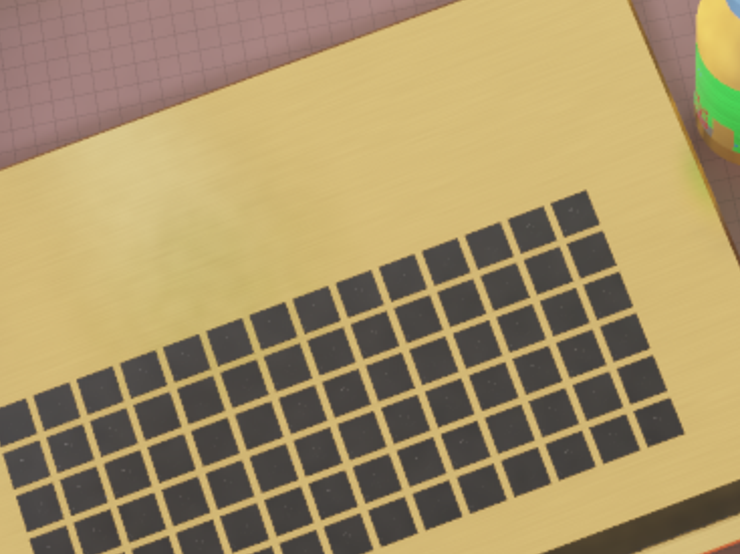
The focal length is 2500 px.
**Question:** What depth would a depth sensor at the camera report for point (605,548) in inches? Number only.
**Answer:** 33.4

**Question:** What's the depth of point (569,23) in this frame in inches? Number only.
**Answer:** 41.6

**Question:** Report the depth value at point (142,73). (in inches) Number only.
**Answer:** 42.8

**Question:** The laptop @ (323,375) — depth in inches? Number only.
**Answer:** 40.4

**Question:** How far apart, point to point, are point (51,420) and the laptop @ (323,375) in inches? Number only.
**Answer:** 4.5

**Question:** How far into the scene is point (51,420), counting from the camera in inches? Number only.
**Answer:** 40.6

